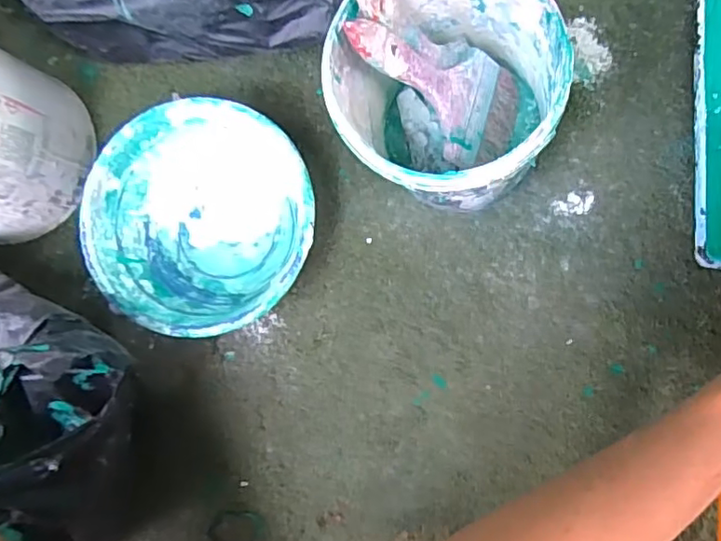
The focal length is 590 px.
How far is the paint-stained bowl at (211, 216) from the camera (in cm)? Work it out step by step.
Edge pixels: (196, 96), (196, 337)
Actual size ≈ 21.8 cm
Size in the image = 337 - 96 = 241 px
Distance = focal length × actual size / size in the image = 590 × 21.8 / 241 = 53.4 cm
